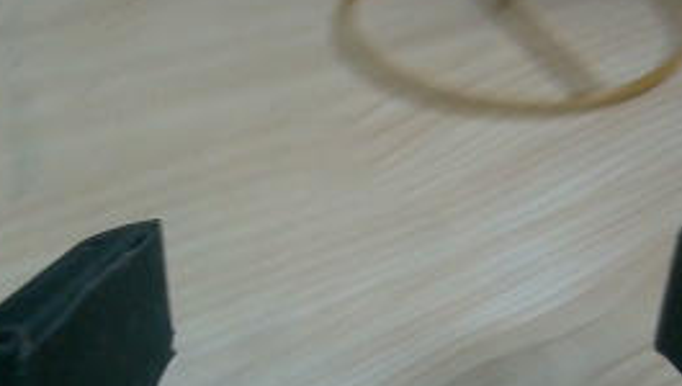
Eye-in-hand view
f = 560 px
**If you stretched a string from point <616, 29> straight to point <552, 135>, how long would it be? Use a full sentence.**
The real-world distance between point <616, 29> and point <552, 135> is approximately 88 mm.

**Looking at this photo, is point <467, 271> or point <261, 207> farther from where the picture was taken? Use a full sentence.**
Of point <467, 271> and point <261, 207>, the one with the larger depth is point <261, 207>.

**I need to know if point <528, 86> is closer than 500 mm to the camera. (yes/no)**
yes

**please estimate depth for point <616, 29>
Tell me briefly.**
Point <616, 29> has a depth from the camera of 255 mm.

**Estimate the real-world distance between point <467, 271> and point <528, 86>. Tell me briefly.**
Point <467, 271> and point <528, 86> are 100 mm apart.

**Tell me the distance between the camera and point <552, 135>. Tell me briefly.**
The image puts point <552, 135> at a depth of 205 mm.

